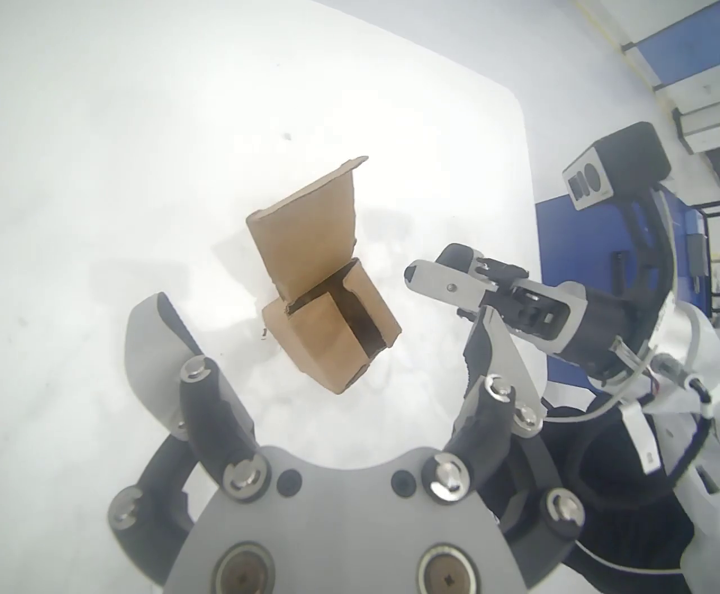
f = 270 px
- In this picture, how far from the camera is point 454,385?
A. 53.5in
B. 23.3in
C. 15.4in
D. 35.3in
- C
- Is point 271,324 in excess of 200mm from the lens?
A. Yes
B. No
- A
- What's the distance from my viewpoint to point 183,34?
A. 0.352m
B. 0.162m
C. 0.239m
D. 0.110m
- C
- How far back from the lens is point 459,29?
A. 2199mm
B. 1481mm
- B
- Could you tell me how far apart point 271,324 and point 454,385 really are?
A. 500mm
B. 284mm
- B
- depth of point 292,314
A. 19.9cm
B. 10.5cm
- A
